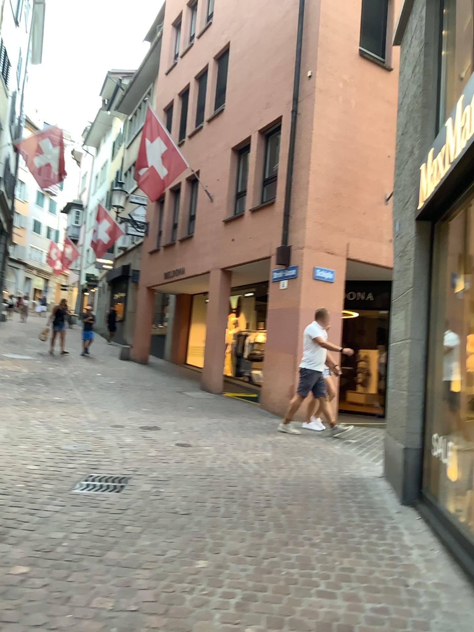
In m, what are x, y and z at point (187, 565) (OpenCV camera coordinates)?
(-0.26, 1.39, 2.85)

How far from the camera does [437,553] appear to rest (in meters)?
3.19

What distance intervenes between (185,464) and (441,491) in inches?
87.2

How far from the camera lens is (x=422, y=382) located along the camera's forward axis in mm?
4418

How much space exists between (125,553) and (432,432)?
2.64 meters

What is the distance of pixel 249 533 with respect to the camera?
3.36m

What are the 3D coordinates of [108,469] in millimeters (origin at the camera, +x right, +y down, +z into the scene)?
(-1102, 1383, 4555)

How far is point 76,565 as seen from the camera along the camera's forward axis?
2779 mm

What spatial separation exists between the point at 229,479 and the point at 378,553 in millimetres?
1633

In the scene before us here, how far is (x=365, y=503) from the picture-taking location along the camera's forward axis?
4.13 m

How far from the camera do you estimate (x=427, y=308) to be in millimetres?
4434

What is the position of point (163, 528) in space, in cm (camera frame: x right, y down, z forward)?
(-46, 139, 334)

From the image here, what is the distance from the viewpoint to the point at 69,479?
166 inches

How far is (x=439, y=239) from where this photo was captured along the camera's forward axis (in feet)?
14.8

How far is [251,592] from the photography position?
260 cm
